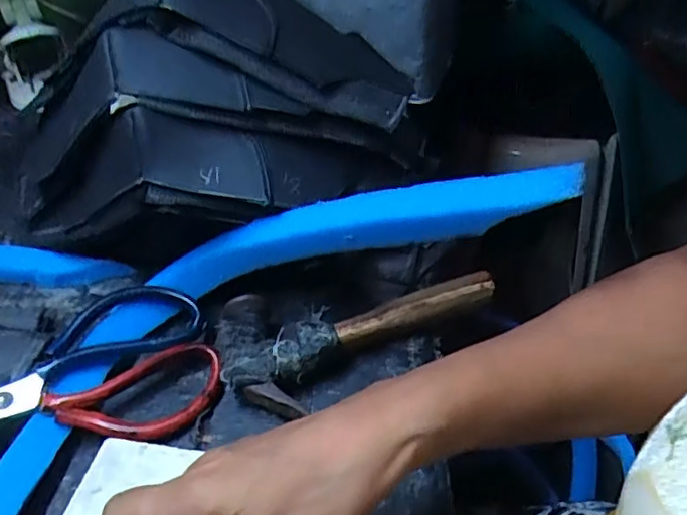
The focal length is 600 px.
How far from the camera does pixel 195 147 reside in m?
0.366

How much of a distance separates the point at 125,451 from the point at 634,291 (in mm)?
284

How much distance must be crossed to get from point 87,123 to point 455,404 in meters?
0.279

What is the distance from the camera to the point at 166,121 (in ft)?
1.181

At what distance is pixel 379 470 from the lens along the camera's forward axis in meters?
0.229

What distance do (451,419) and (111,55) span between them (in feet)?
0.936

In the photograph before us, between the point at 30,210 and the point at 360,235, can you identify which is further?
the point at 30,210

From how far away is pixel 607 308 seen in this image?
0.288 metres

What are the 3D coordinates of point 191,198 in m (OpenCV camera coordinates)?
(-0.092, -0.036, 0.368)

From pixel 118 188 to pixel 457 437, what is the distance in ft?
0.842

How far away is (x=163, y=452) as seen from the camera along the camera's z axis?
0.336m

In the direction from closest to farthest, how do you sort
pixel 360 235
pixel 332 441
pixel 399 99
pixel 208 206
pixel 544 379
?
1. pixel 332 441
2. pixel 544 379
3. pixel 360 235
4. pixel 208 206
5. pixel 399 99

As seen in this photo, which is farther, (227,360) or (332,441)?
(227,360)

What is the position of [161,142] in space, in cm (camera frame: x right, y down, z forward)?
(-10.9, -6.9, 36.2)

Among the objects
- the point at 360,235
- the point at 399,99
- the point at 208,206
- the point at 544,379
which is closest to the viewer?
the point at 544,379

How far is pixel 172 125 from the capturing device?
36.1cm

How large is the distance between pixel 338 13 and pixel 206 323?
0.343 meters

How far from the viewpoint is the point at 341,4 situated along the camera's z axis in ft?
1.886

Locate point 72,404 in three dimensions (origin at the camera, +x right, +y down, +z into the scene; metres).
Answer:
(-0.160, 0.087, 0.360)

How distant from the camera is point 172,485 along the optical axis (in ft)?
0.788

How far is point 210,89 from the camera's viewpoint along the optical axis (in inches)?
14.21

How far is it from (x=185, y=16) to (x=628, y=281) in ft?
0.951

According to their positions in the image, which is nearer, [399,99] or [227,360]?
[227,360]
